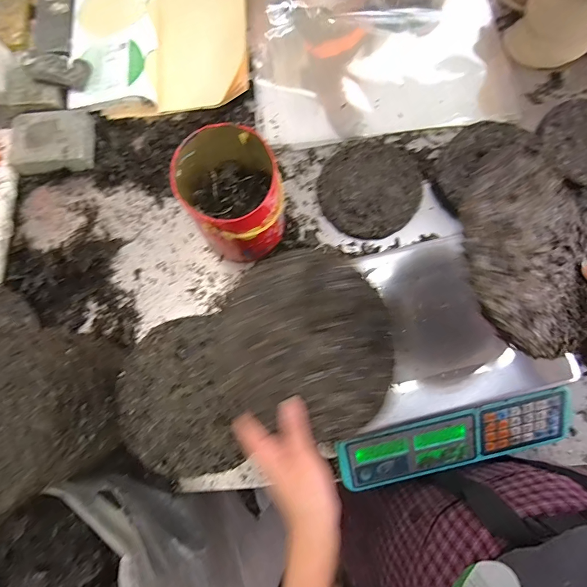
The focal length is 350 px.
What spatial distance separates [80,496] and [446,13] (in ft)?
4.325

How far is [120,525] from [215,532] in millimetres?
194

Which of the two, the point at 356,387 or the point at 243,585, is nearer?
the point at 356,387

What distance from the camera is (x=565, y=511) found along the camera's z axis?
330mm

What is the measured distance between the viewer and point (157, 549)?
484mm

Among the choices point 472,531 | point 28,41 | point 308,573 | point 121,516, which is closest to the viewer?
point 308,573

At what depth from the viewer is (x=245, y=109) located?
778mm

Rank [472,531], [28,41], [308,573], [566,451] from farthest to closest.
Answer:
[28,41] > [566,451] > [472,531] > [308,573]

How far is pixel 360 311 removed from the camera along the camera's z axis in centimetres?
38.5

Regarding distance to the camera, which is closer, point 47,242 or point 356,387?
point 356,387

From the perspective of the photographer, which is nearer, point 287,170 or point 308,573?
point 308,573

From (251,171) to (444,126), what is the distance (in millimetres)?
448

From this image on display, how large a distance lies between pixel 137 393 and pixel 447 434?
42.1cm

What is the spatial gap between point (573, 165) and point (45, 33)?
1.181 metres

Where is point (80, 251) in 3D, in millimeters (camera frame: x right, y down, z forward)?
(-421, -83, 693)

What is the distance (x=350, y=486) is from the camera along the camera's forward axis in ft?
1.613

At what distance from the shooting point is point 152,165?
0.732 m

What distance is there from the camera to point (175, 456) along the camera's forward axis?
444 millimetres

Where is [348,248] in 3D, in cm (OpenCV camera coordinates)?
(10.9, -8.8, 69.2)

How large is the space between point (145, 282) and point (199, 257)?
11.5cm

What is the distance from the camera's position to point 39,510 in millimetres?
503

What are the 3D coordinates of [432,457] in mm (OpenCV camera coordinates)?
(194, 229, 491)

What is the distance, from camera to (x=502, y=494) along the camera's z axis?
0.370 metres
